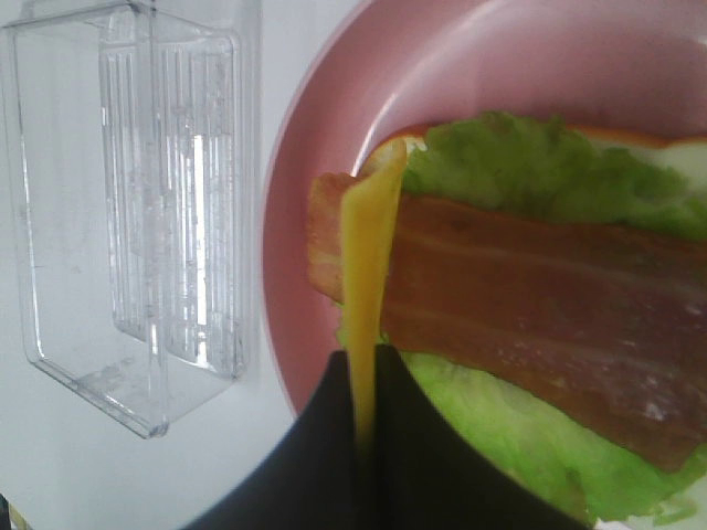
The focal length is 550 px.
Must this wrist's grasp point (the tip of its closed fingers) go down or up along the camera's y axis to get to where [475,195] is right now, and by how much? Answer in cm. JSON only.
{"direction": "up", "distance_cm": 4.5}

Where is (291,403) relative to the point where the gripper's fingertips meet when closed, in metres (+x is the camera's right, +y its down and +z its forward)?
(-0.024, 0.029, 0.089)

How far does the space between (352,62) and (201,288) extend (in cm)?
15.6

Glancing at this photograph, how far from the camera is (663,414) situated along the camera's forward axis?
0.125 meters

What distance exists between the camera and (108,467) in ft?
1.287

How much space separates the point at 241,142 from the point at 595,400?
0.186 m

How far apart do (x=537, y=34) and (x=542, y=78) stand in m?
0.013

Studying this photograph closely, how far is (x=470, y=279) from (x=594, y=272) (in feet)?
0.106

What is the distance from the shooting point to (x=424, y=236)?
16.1cm

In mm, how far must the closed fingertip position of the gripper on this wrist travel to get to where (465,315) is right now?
47

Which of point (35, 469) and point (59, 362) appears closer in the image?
point (59, 362)

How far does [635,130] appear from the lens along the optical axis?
151mm

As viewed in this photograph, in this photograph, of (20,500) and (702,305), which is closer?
(702,305)

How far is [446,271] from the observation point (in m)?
0.156

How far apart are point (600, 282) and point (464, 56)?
8.7cm

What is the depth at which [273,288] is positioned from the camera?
0.697ft

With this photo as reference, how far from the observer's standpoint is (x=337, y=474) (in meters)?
0.073

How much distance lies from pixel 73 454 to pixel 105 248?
0.619 ft

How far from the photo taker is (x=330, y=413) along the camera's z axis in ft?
0.293

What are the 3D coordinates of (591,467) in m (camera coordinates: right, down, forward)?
(0.063, 0.059, 0.148)

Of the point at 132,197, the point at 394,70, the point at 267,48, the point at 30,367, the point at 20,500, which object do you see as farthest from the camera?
the point at 20,500

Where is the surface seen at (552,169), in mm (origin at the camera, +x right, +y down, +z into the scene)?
(52, -20, 144)

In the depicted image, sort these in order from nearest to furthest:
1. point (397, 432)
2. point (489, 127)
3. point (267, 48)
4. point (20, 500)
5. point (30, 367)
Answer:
point (397, 432) < point (489, 127) < point (267, 48) < point (30, 367) < point (20, 500)

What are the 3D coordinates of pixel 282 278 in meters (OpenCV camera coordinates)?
(-0.027, 0.013, 0.214)

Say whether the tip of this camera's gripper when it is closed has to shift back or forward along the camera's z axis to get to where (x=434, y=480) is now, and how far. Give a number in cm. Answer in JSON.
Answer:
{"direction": "back", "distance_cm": 5.0}

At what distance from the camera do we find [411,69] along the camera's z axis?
188 millimetres

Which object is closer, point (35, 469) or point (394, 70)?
point (394, 70)
